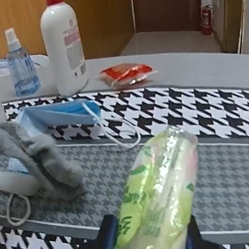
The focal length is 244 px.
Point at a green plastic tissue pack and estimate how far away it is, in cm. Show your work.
Pixel: (159, 182)
Opposite edges: (118, 220), (190, 221)
Size in the image = sqrt((190 - 118)^2 + (221 - 220)^2) = 72 px
True size: about 3.3 cm
Distance = focal length * true size / size in the image = 244 * 3.3 / 72 = 11.2 cm
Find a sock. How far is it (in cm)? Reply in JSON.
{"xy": [53, 162], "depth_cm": 16.7}
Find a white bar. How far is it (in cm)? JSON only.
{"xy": [5, 181], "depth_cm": 21.9}
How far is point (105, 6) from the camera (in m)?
2.04
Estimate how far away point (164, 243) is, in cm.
9.2
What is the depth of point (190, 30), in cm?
337.4
